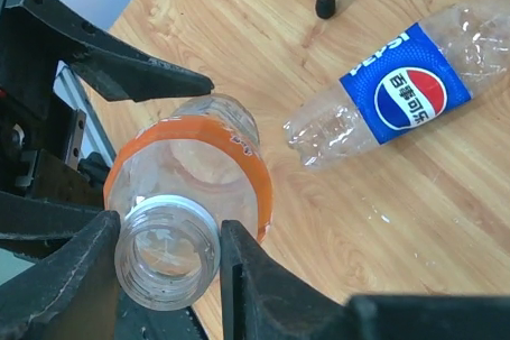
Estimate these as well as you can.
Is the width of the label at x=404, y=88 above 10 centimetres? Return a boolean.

false

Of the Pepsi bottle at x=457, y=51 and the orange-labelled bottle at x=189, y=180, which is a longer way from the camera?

That's the Pepsi bottle.

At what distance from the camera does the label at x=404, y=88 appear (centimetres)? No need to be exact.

I'd estimate 38 centimetres.

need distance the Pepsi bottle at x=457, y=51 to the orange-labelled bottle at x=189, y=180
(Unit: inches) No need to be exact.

Roughly 12 inches.

